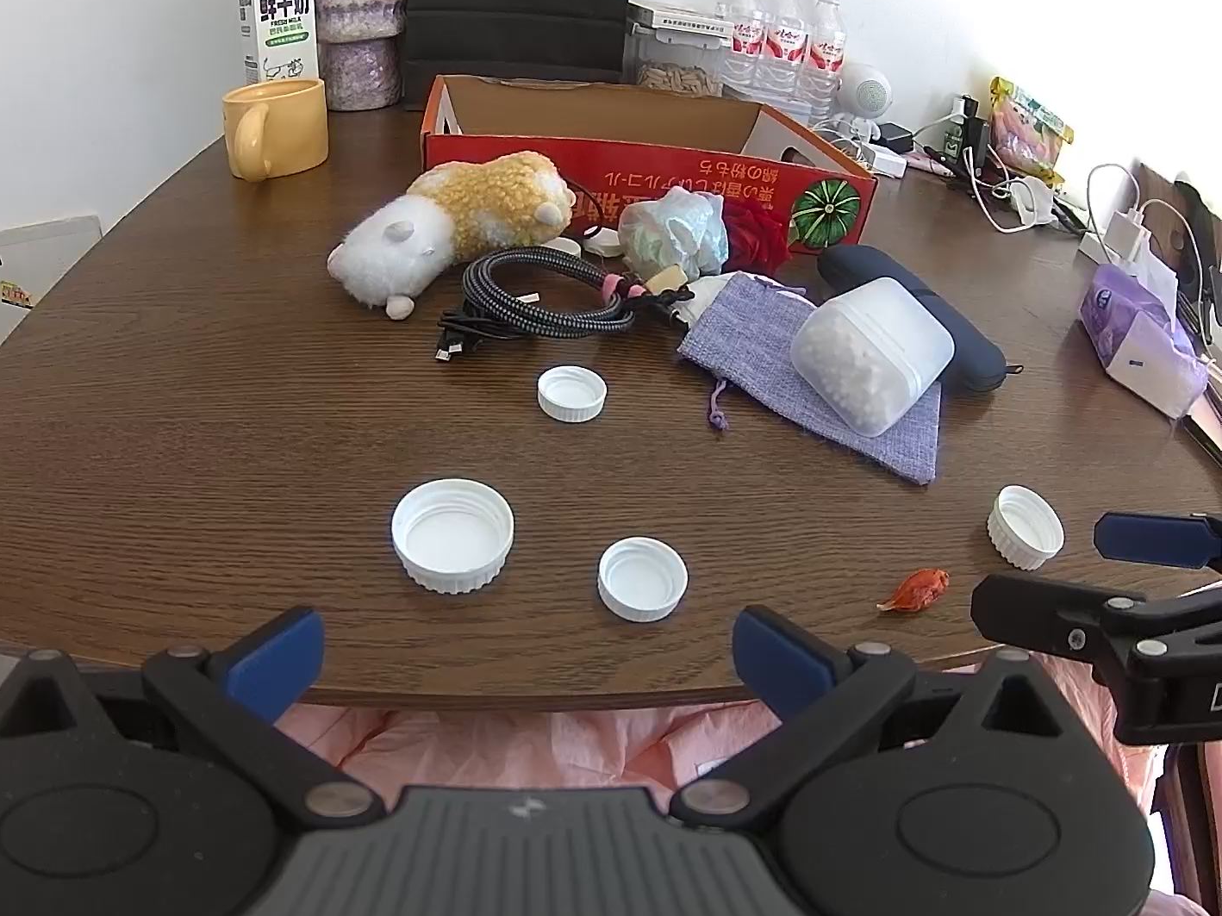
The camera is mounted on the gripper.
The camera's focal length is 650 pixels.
Rotating the picture 90 degrees counterclockwise, which would sit farther right, the smaller cap @ column 568, row 393 or the yellow mug @ column 276, row 121?
Answer: the smaller cap
If a scanner swept across the photo starting from its right edge, which would it reach first, the smaller cap @ column 568, row 393 or the yellow mug @ column 276, row 121?
Answer: the smaller cap
If the frame were rotated by one half-turn, where would the lilac cloth pouch @ column 740, row 338 sit relative to the white bottle cap @ column 453, row 529, left or right?
Answer: left
In a top-to-bottom list of what's in the photo, would the lilac cloth pouch @ column 740, row 338 be placed ahead of the white bottle cap @ column 453, row 529?
Answer: yes
If you're looking at the smaller cap @ column 568, row 393 in the image and want to look at the yellow mug @ column 276, row 121 next, which way do you shift your gaze, left or right?
Answer: left
In 'the yellow mug @ column 276, row 121 is ___ the camera than the white bottle cap @ column 453, row 529', which phrase, closer to or farther from, would make the sentence right?
Answer: farther from
